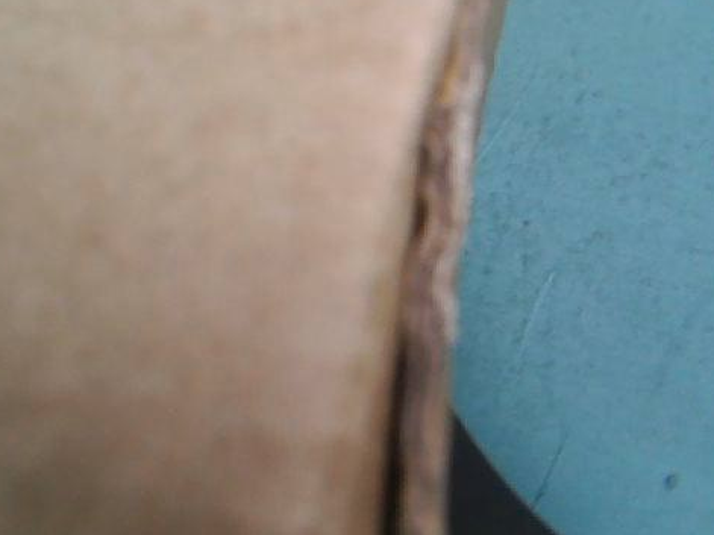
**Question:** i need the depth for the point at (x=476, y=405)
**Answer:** 0.230 metres

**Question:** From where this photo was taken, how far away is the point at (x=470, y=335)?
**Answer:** 0.234 metres

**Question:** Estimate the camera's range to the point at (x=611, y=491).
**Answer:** 0.222 metres

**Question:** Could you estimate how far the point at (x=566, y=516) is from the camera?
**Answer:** 0.221 metres

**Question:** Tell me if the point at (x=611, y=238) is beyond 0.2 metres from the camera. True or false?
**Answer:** true

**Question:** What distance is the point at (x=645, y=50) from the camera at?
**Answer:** 0.247 metres

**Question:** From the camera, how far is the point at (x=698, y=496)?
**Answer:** 0.219 metres

